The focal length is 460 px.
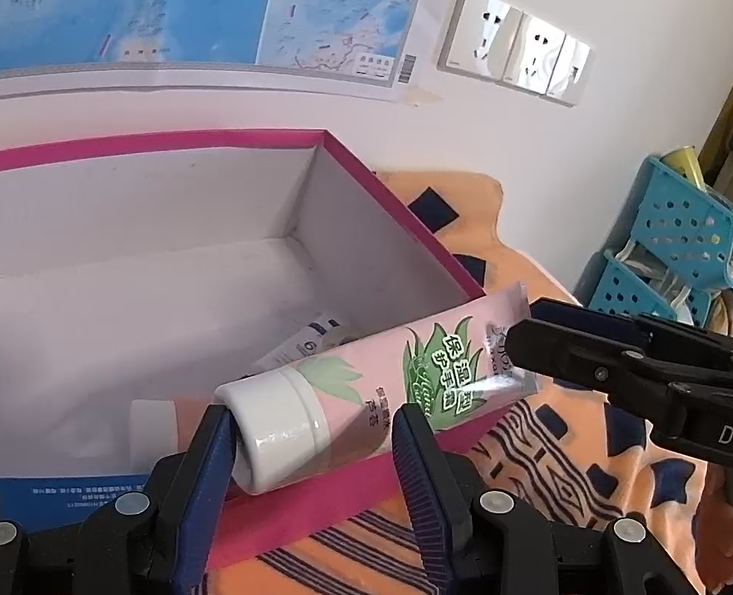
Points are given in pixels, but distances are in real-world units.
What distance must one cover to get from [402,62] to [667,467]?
1.399 feet

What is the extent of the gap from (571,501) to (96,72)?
0.45m

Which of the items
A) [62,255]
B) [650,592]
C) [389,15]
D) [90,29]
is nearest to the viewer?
[650,592]

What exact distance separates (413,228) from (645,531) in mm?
230

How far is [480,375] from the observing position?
159mm

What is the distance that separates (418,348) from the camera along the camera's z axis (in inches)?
5.85

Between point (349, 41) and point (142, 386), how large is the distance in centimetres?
30.4

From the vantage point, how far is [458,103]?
1.425 feet

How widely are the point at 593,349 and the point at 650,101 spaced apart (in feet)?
2.31

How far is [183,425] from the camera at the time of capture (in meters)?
0.21

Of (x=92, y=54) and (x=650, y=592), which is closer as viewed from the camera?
(x=650, y=592)

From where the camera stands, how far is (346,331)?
336 mm

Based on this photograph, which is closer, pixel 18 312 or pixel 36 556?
pixel 36 556

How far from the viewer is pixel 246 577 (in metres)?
0.19

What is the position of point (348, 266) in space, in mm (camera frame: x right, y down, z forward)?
(-13, -23, 341)

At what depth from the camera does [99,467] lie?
0.668 feet

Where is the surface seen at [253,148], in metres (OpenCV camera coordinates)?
(-0.080, -0.108, 0.311)

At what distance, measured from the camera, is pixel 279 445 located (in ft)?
0.36

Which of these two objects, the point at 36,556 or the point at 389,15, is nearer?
the point at 36,556

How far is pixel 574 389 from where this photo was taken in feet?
1.22

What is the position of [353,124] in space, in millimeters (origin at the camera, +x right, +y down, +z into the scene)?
(-9, -156, 394)

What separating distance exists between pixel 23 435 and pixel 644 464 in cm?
44.7

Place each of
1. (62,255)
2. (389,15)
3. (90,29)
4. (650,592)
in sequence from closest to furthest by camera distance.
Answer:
1. (650,592)
2. (90,29)
3. (62,255)
4. (389,15)
